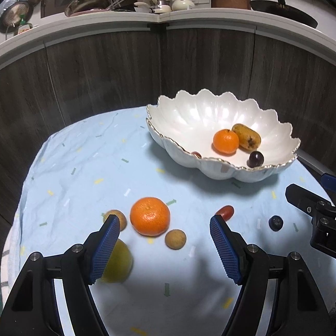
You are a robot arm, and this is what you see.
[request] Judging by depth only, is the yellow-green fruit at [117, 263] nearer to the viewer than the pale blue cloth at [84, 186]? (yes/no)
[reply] yes
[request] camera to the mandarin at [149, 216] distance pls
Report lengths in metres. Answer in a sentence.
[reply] The z-distance from the camera to the mandarin at [149, 216] is 0.159m.
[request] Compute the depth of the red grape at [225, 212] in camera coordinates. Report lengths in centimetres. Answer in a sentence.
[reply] The red grape at [225, 212] sits 17.9cm from the camera.
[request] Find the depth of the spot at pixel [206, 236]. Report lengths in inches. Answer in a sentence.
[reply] The range from the camera to the spot at pixel [206, 236] is 6.7in.
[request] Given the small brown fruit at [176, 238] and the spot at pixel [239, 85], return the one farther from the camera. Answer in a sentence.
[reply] Of the small brown fruit at [176, 238] and the spot at pixel [239, 85], the one farther from the camera is the spot at pixel [239, 85].
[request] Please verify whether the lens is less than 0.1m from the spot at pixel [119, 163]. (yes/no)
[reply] no
